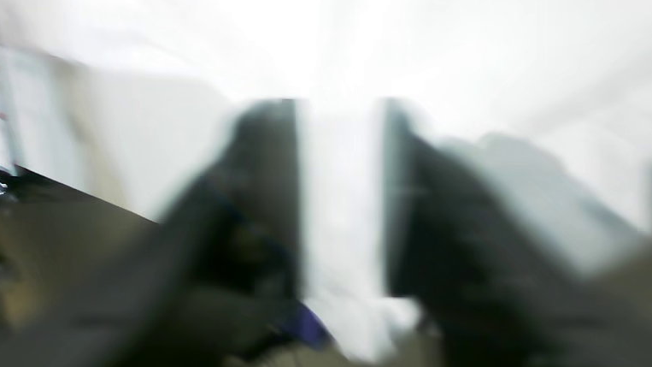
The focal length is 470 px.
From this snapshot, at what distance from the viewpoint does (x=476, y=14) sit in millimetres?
197

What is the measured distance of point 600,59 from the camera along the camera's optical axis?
0.169 m

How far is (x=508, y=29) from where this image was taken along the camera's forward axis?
0.621 feet

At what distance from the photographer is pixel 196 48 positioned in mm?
332

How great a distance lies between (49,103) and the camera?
519mm

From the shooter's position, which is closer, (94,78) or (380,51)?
(380,51)

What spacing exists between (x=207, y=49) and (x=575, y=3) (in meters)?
0.237

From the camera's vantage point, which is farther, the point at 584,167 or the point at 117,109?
the point at 117,109

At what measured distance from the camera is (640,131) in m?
0.167

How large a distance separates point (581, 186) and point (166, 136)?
0.310 m

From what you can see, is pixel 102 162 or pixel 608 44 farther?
pixel 102 162

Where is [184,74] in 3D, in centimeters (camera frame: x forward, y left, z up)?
(35.0, 10.3, 8.0)

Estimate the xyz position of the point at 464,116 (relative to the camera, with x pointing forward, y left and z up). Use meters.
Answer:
(0.206, -0.063, 0.030)

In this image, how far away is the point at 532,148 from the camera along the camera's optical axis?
19.0 centimetres

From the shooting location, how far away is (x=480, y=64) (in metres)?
0.202

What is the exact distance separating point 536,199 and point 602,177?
2.8 centimetres

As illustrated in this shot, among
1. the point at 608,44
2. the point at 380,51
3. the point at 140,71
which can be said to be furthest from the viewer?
the point at 140,71

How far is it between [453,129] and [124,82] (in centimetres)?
31.0

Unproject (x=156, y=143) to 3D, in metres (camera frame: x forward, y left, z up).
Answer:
(0.399, 0.139, 0.034)

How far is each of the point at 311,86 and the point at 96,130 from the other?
28.5 cm

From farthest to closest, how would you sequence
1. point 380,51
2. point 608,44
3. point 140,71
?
point 140,71 > point 380,51 > point 608,44

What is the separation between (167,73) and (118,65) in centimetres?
7.3

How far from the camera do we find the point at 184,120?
364 mm
